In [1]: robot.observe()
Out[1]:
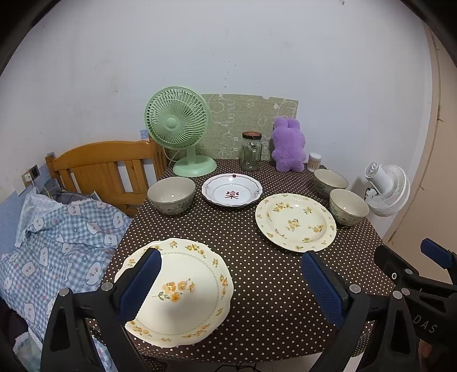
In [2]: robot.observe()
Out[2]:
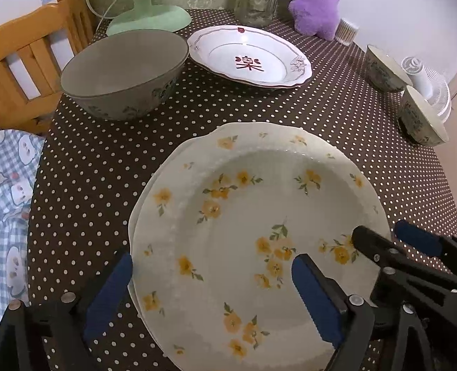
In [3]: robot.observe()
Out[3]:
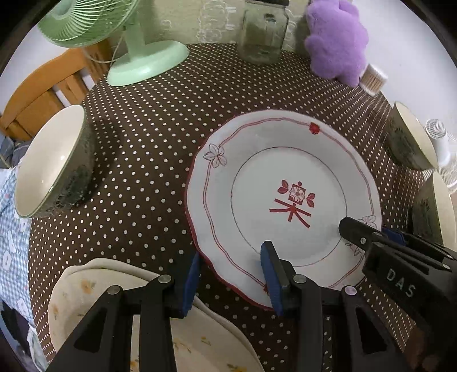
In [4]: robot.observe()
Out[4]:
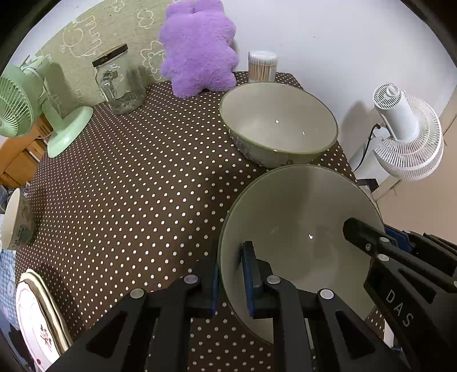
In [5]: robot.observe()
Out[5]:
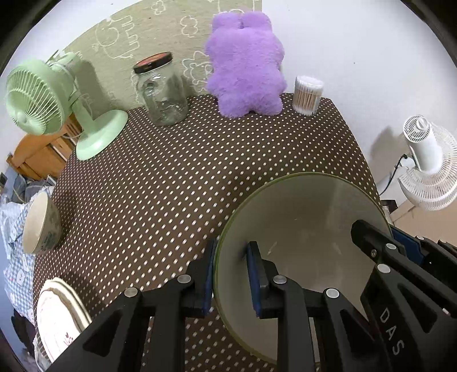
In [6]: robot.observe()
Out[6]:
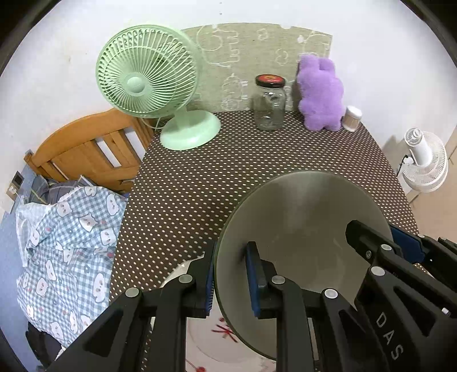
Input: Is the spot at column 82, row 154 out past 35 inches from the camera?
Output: No.
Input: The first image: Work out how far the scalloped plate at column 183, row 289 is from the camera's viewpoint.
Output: 10.6 inches.
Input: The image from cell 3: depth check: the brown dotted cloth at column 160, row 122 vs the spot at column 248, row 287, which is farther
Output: The brown dotted cloth at column 160, row 122.
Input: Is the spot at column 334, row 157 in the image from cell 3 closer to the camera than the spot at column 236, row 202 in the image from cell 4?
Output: No.
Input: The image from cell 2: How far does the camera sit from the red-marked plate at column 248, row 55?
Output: 10.9 inches.
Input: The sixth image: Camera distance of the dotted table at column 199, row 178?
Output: 14.2 inches.
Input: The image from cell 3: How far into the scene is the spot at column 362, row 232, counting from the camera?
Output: 4.0 inches.
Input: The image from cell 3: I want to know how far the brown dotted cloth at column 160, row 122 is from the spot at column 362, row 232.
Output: 9.0 inches.
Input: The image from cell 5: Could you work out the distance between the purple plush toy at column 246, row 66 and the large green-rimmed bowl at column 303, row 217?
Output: 9.7 inches.
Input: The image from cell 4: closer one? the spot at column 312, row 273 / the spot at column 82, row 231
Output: The spot at column 312, row 273.
